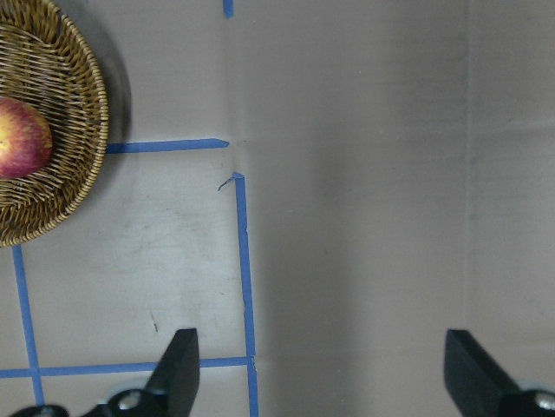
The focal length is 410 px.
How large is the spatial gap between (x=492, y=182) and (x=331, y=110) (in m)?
0.19

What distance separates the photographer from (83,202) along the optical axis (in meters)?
0.42

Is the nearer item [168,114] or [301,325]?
[168,114]

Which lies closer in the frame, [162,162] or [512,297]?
[162,162]

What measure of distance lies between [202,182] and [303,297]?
0.538 ft

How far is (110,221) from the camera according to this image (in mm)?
421

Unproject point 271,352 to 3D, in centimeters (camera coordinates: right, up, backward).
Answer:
(-1.5, -16.0, -45.2)

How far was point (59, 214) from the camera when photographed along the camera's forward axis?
382mm

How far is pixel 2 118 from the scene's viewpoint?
13.35 inches

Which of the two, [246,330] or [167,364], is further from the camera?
[246,330]

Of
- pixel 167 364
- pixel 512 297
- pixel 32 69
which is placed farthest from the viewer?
pixel 512 297

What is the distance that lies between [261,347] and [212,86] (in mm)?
283

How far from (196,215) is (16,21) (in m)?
0.25

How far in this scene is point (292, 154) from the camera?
0.41m

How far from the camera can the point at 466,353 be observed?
0.394 ft

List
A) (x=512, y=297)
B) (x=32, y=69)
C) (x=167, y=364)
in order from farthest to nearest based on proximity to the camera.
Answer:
1. (x=512, y=297)
2. (x=32, y=69)
3. (x=167, y=364)

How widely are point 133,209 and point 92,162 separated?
0.216ft

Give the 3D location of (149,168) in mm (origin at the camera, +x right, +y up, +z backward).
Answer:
(-138, 40, -413)

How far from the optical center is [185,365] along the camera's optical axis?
0.12 m

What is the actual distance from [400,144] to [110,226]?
31.1 centimetres

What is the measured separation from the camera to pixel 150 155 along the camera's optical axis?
41.1 cm

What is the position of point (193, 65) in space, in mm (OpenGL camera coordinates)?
(-89, 139, -397)

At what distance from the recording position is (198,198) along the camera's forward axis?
420 mm
